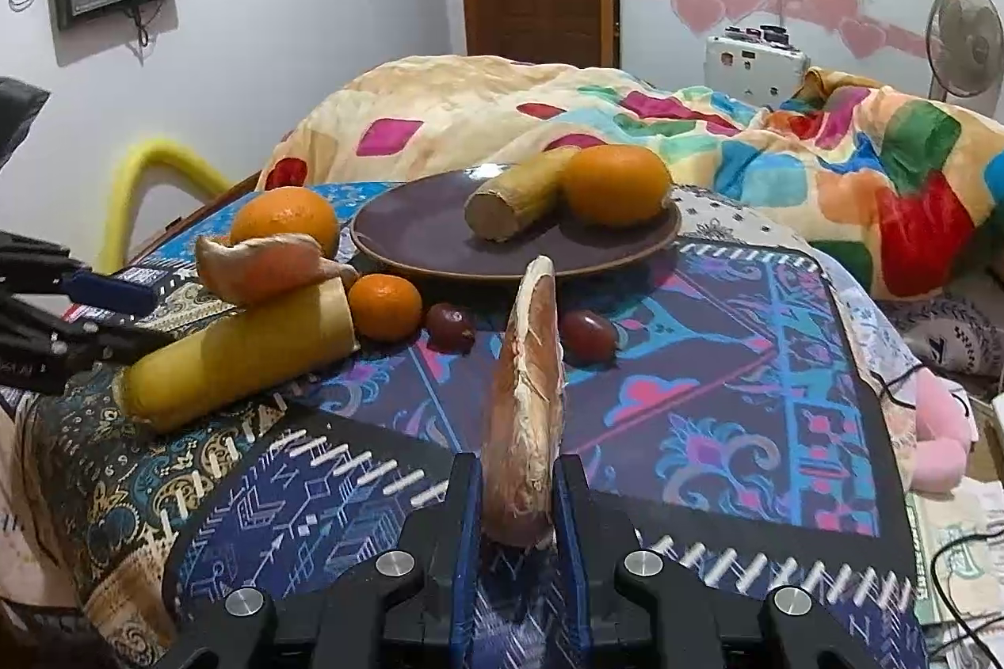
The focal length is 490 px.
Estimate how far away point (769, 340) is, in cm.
20.2
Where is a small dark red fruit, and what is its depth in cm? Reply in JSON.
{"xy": [452, 329], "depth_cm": 20.5}
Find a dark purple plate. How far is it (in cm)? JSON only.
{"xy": [413, 226], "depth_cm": 30.1}
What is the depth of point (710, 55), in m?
1.39
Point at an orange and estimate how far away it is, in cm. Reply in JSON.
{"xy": [611, 186], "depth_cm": 25.9}
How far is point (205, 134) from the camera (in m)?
1.18
